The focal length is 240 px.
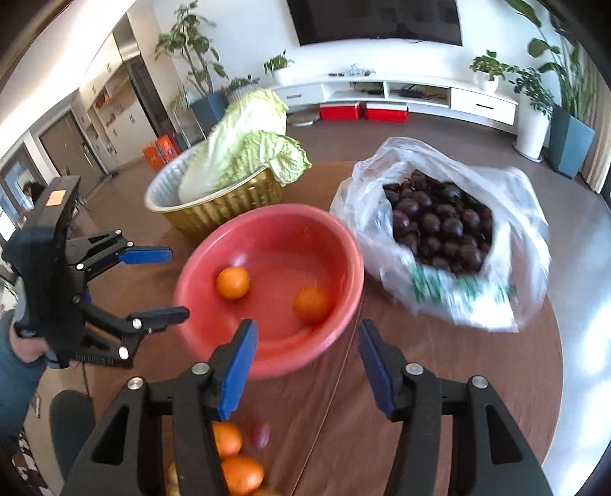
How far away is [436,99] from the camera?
4.218ft

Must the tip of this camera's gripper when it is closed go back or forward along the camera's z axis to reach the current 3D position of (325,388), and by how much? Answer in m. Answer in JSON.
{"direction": "forward", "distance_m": 0.064}

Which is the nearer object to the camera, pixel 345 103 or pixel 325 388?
pixel 325 388

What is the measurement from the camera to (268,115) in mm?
245

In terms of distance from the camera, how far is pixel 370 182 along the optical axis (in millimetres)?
242

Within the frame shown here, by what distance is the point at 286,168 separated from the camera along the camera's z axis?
270 mm

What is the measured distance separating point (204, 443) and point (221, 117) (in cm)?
255.8

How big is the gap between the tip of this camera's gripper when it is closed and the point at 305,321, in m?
0.098

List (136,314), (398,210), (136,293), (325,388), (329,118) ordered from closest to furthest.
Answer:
(136,314) → (325,388) → (398,210) → (136,293) → (329,118)

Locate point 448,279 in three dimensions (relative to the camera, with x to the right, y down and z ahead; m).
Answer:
(0.121, 0.013, 0.173)

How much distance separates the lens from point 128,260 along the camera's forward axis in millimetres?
186

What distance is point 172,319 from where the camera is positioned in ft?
0.552

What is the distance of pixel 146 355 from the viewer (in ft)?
0.814

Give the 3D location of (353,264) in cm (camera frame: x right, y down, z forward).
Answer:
(4.2, 0.0, 20.3)

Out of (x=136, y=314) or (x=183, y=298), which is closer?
(x=136, y=314)

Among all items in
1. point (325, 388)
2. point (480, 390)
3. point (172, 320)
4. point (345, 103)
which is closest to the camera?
point (480, 390)

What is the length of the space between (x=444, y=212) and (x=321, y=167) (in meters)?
0.260

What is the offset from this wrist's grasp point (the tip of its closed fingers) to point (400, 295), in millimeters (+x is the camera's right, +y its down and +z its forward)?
(83, -9, 67)

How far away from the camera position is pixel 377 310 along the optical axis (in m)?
0.231

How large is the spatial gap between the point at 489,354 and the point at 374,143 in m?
1.533

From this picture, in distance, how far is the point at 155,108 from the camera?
201.8 cm

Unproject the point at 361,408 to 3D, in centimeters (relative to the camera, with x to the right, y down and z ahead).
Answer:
(4.9, 12.7, 17.6)

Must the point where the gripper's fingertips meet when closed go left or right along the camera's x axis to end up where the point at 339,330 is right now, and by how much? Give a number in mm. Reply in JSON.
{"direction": "right", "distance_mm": 24}

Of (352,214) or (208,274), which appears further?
(208,274)

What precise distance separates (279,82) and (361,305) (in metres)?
2.111

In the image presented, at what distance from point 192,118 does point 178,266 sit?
2687 millimetres

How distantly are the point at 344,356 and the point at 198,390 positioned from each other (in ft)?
0.554
